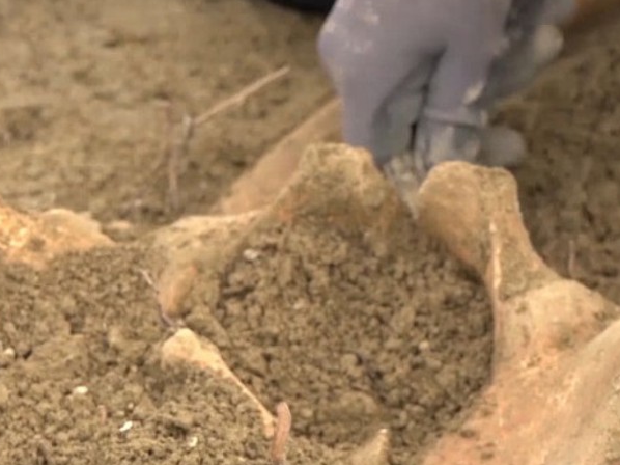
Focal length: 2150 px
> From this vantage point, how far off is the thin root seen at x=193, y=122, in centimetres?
93.7 cm
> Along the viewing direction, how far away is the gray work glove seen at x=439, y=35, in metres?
0.828 m
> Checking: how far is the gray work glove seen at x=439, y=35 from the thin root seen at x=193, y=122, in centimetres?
15.1 cm
